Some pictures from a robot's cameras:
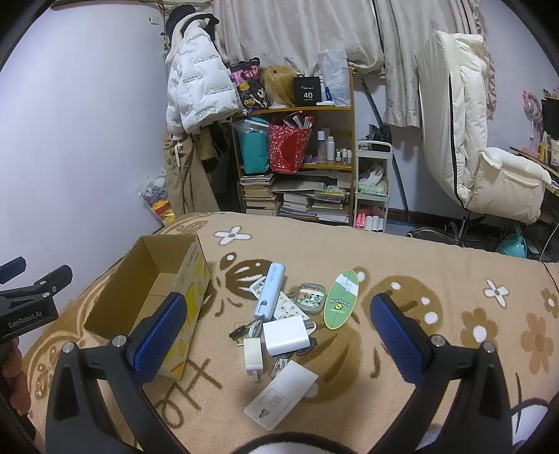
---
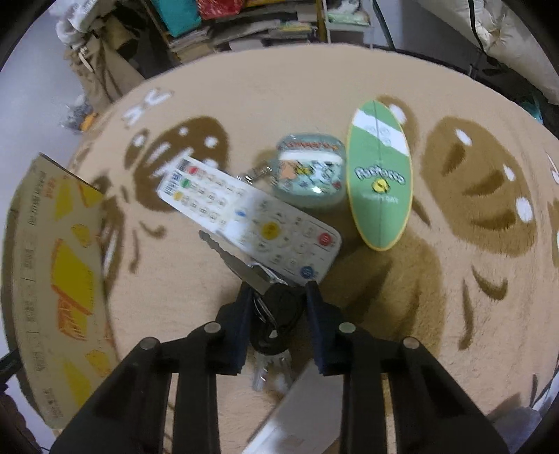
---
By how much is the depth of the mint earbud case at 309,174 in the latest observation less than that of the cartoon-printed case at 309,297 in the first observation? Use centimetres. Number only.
22.8
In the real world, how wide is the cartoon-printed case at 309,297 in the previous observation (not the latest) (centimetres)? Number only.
5.3
